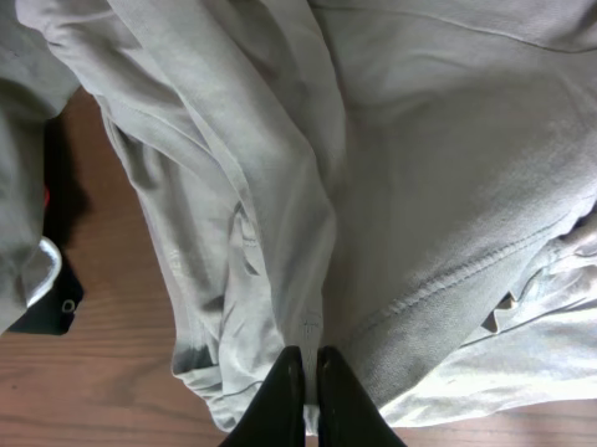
**Question:** Is the surface at (205,386) further back in the scene than the surface at (124,386)? Write 1 for yes and 0 for no.
**Answer:** 0

**Question:** Is the surface at (215,67) further back in the scene than the surface at (65,210)? Write 1 for yes and 0 for no.
**Answer:** 0

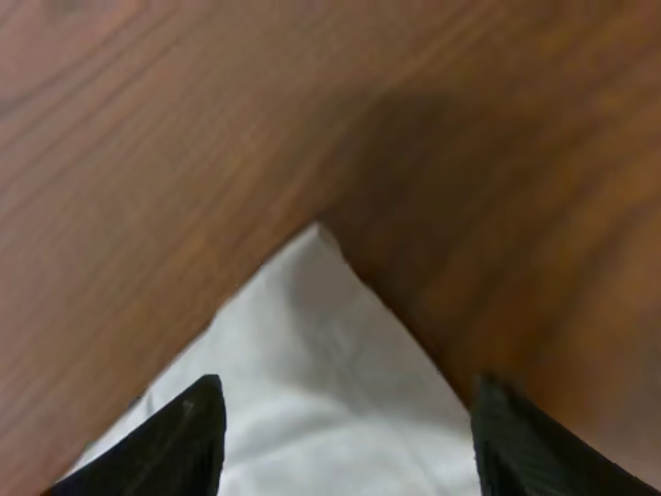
**Question:** Is the surface at (287,259) further back in the scene than the surface at (57,357)? Write 1 for yes and 0 for no.
**Answer:** 0

**Question:** Is the surface at (88,239) further back in the scene than the surface at (332,106)? Write 1 for yes and 0 for no.
**Answer:** 1

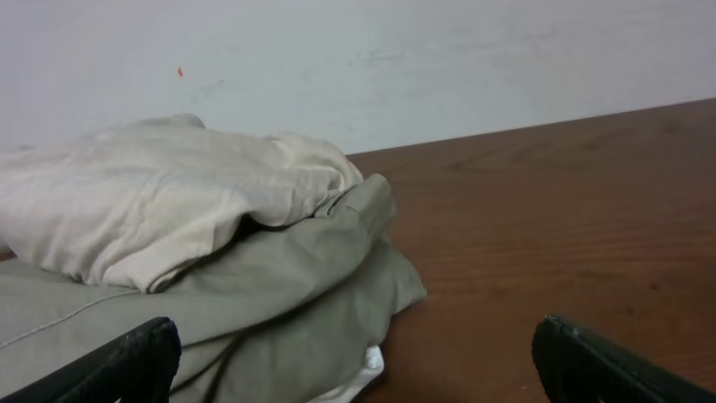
**Question:** Is the surface at (490,21) further back in the scene than the surface at (215,167)? Write 1 for yes and 0 for no.
**Answer:** 1

**Question:** Is the surface at (707,115) further back in the scene than the surface at (286,266)? Write 1 for yes and 0 for no.
**Answer:** 1

